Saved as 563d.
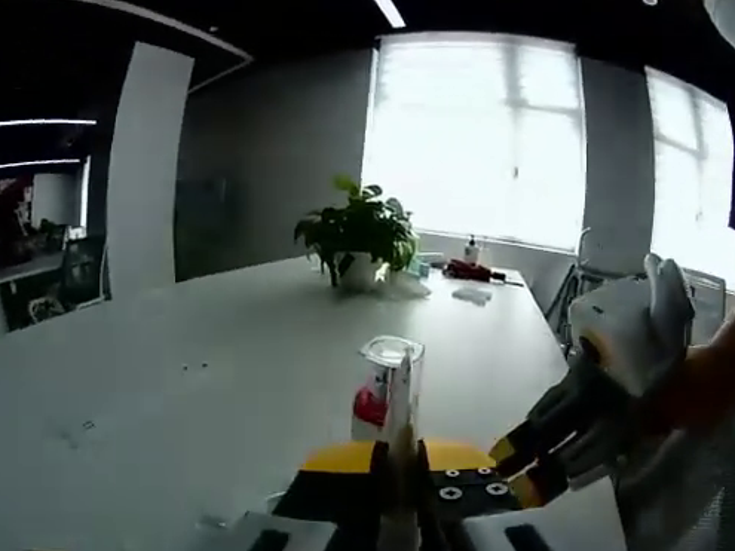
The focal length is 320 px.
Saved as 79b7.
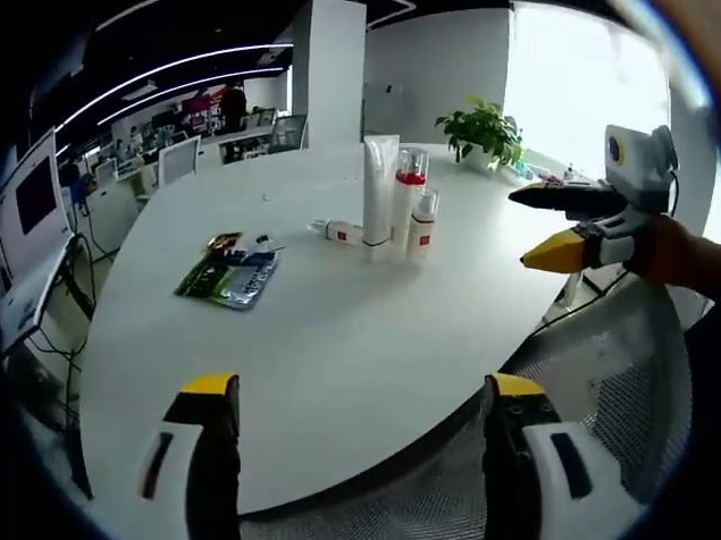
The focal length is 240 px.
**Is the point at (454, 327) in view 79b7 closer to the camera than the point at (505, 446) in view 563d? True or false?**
false

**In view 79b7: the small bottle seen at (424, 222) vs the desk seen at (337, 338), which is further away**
the small bottle

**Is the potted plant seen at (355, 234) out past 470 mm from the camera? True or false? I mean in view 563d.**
true

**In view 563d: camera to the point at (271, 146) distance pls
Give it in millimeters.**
around 2705 mm

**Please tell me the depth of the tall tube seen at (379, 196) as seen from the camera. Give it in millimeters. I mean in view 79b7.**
around 297 mm

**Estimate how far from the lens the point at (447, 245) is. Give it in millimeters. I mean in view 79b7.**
around 411 mm

